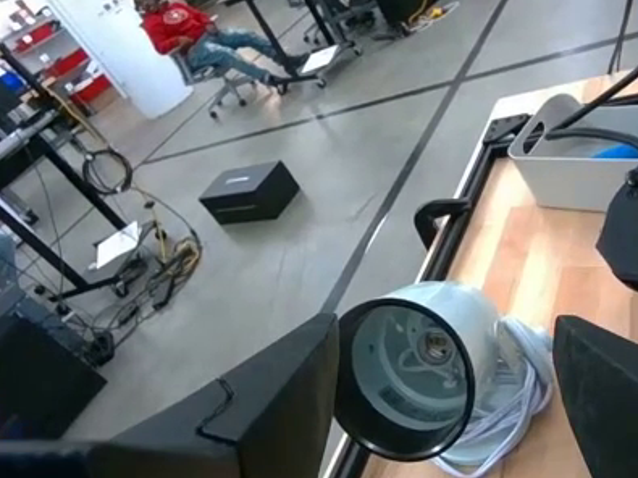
The table near 524,276 appears at a camera distance of 55 cm.
Of the surface at 327,163 and the surface at 444,134, nearest the camera position is the surface at 444,134.
In camera coordinates, the surface at 110,410 has a depth of 242 cm.
The surface at 579,364 appears at a camera distance of 9 cm.
From the lens, the surface at 46,13 is about 491 cm away.
The surface at 412,28 is farther from the camera than the surface at 107,289 by 76 cm.
As the crow flies, the table near 524,276 to the surface at 579,364 is 50 cm.
